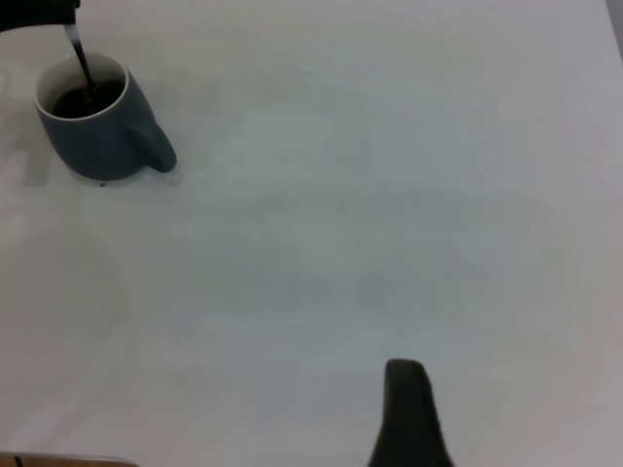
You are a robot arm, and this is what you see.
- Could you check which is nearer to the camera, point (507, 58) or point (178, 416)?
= point (178, 416)
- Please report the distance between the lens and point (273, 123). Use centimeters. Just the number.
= 60.3
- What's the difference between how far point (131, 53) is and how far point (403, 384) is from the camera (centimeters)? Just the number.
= 53.4
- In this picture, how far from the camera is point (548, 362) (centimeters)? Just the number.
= 48.0
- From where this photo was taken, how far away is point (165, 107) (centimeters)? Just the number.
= 61.2
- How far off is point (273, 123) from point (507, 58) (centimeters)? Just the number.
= 26.5
